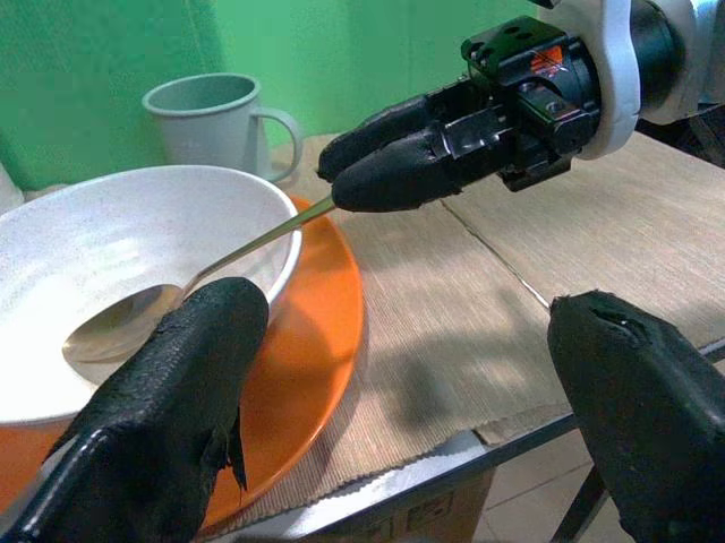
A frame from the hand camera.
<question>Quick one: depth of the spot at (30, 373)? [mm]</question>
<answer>199 mm</answer>
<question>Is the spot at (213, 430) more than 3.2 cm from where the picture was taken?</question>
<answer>yes</answer>
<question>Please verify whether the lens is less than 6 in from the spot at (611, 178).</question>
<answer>no</answer>
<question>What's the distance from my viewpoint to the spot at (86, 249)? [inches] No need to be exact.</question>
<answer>9 in</answer>
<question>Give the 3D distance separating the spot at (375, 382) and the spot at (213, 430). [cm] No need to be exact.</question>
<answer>15 cm</answer>
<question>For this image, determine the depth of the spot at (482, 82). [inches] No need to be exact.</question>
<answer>7 in</answer>
